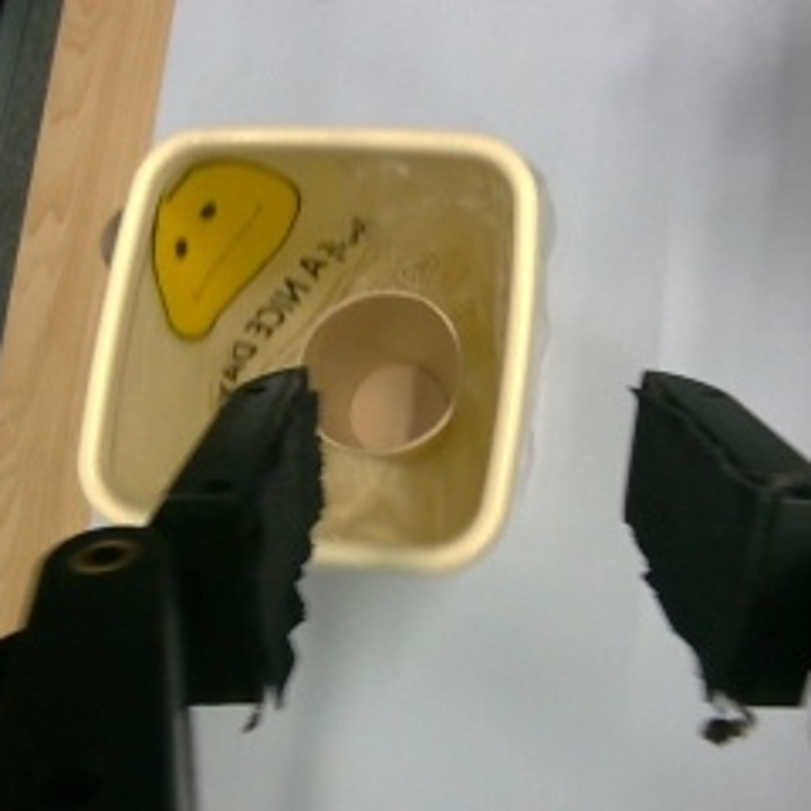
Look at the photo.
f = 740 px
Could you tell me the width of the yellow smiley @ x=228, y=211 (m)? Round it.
0.07m
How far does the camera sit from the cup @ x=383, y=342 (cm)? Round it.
36cm
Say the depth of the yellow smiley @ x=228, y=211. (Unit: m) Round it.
0.32m
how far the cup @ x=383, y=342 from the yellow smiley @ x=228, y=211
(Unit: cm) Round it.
10cm
